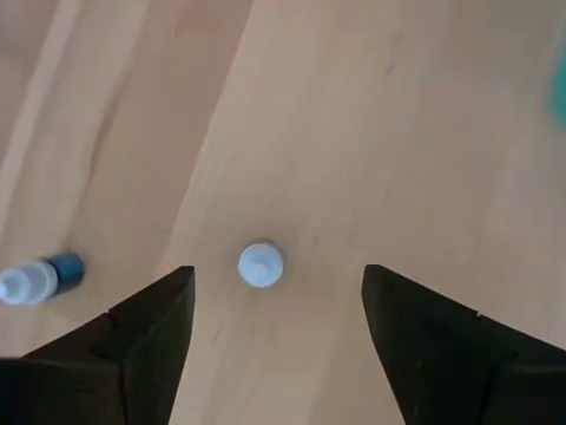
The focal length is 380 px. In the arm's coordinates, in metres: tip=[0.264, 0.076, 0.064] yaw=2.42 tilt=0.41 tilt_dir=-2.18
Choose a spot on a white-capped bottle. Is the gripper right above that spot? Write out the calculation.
White-capped bottle: at (261, 265)
Going straight down, the gripper lands at: (279, 268)
Offset right in the picture ≈ -0.008 m
Offset up in the picture ≈ 0.001 m
Picture right, in the arm's axes = (cos(yaw), sin(yaw)) = (cos(2.42), sin(2.42)) = (-0.751, 0.661)
Picture up, in the arm's axes = (-sin(yaw), cos(yaw)) = (-0.661, -0.751)
Move = offset right × picture right + offset up × picture up = -0.008 × (-0.751, 0.661) + 0.001 × (-0.661, -0.751) = (0.005, -0.006) m
Goal = tip + move = (0.264, 0.076) + (0.005, -0.006) = (0.269, 0.070) m
Length of the move = √(0.005² + (-0.006)²) = 0.008 m
Lined up (within 0.02 m)? 0.008 < 0.02, so yes
